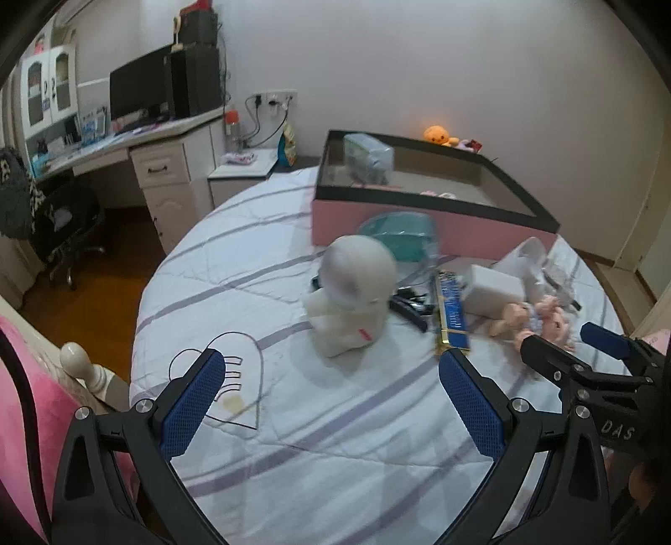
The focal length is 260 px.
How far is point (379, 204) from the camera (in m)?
0.200
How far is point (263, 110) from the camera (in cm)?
111.3
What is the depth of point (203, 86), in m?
0.833
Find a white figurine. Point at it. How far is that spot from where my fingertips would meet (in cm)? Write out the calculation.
Where the fingertips would meet: pixel (329, 343), depth: about 13.1 cm
White figurine: pixel (348, 311), depth: about 13.5 cm
Ahead = object depth - fingertip depth = 13.5 - 13.1 = 0.4 cm
Right of the fingertips: about 1.0 cm
Down from the fingertips: about -1.6 cm
Straight-line distance = sqrt(ahead^2 + right^2 + down^2) = sqrt(0.4^2 + 1.0^2 + (-1.6)^2) = 1.9 cm
